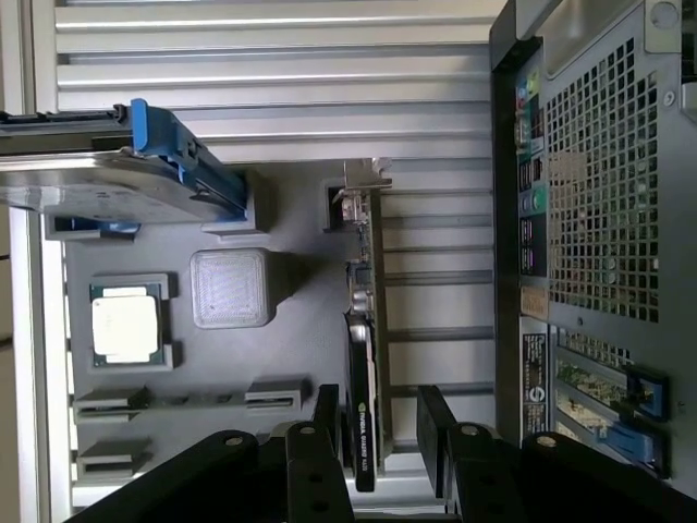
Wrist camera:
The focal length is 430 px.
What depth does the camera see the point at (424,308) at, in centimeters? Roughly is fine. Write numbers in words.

Thirty centimetres

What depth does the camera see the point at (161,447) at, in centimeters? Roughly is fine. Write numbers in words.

Twenty-nine centimetres

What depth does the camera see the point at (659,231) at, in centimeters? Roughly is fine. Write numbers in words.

Fifteen centimetres

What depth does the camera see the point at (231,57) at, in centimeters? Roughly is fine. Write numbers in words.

Twenty-nine centimetres

